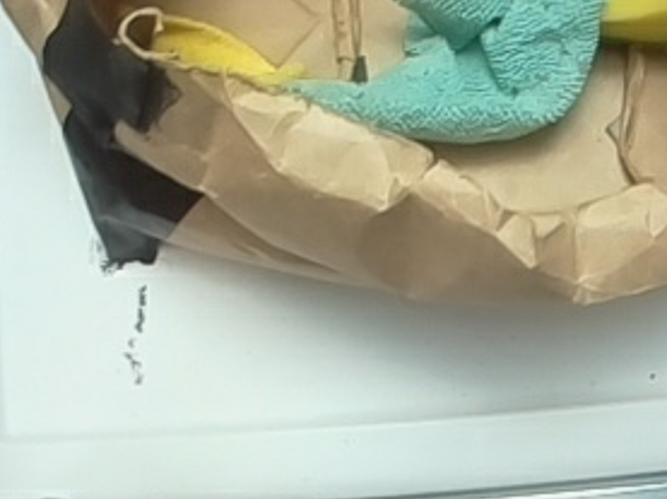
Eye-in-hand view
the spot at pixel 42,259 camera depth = 30.8 centimetres
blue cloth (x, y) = 494,42
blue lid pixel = can't see any blue lid
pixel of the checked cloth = checked cloth not visible
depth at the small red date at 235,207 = not in this picture
